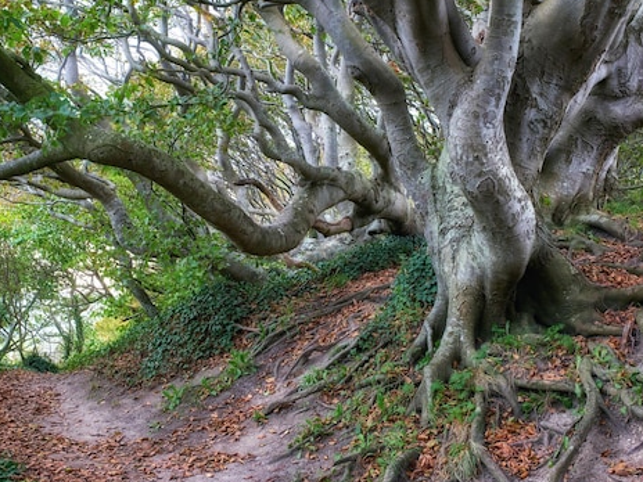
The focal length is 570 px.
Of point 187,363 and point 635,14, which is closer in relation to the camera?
point 635,14

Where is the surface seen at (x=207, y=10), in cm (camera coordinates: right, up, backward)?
(-209, 422, -1052)

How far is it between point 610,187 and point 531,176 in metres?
5.00

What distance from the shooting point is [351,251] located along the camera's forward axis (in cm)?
1218

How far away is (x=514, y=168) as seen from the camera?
6.00 m

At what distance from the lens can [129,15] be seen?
29.7 feet

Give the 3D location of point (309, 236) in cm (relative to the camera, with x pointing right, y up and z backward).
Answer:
(-31, 12, -1485)

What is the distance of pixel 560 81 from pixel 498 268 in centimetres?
198

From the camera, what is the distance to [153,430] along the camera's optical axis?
8.24m

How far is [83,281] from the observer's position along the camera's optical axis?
877 inches

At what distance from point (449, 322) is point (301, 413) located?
217 centimetres

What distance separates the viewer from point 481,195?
4957 mm

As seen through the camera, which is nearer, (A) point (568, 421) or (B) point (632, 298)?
(A) point (568, 421)

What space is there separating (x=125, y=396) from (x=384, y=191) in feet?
20.3

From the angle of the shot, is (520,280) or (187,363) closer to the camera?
(520,280)

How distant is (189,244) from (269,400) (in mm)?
3109

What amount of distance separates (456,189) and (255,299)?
18.4 feet

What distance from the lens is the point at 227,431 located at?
730cm

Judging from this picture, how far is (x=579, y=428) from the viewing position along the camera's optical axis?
432 cm

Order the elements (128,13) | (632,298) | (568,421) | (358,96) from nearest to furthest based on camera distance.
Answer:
(568,421) → (632,298) → (128,13) → (358,96)

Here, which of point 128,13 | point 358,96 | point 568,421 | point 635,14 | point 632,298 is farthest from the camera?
point 358,96

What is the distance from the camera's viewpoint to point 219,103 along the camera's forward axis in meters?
7.39

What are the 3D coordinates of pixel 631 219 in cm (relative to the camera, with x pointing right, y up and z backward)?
(468, 32, -868)
